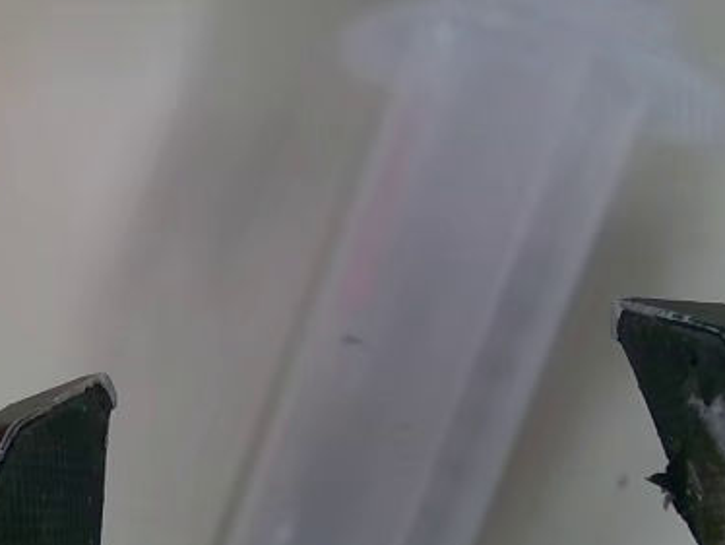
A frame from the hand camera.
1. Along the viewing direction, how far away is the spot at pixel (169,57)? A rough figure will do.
15 cm
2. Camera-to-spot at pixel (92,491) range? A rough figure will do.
9 cm
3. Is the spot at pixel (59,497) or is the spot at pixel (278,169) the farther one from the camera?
The spot at pixel (278,169)
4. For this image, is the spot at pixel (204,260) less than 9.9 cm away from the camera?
No
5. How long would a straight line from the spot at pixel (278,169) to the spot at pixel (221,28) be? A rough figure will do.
3 cm
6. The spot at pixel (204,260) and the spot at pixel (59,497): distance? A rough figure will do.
7 cm
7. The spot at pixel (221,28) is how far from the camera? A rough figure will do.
15 cm
